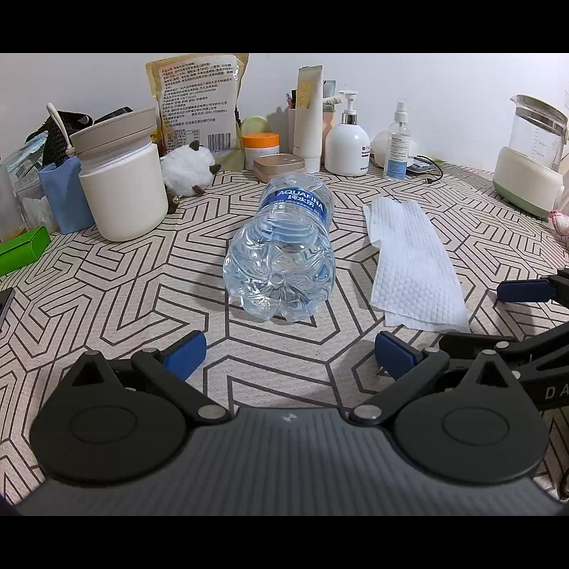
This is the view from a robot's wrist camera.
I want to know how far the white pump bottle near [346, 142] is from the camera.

0.381 metres.

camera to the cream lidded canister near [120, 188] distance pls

0.217 metres.

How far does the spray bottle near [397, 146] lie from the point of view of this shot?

0.372 metres.

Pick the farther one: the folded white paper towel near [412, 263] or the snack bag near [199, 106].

The snack bag.

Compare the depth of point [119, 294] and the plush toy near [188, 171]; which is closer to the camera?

Point [119, 294].

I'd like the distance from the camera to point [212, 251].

0.241 metres.

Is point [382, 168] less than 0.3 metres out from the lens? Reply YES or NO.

NO.

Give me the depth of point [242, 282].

0.153 metres.

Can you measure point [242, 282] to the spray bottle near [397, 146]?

0.368 metres.

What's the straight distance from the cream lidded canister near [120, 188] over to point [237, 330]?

0.188 metres.

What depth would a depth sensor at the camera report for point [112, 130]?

0.176 metres.

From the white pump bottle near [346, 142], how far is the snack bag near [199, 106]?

0.250 metres.

